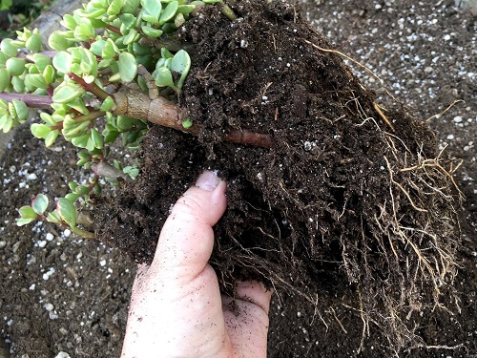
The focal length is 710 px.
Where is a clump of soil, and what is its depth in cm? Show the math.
Location: (310, 178)
Edges: (178, 37), (450, 292)
Apparent size = sqrt((450 - 178)**2 + (292 - 37)**2) = 373 px
Actual size ~ 16.7 cm
Depth = focal length * actual size / apparent size = 710 * 16.7 / 373 = 31.8 cm
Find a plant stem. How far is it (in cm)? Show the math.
Location: (177, 118)
Edges: (114, 97), (271, 145)
Apparent size = sqrt((271 - 114)**2 + (145 - 97)**2) = 164 px
Actual size ~ 6.9 cm
Depth = focal length * actual size / apparent size = 710 * 6.9 / 164 = 29.9 cm
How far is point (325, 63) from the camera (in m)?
0.330
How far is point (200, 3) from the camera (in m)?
0.303
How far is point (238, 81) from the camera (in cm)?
30.5
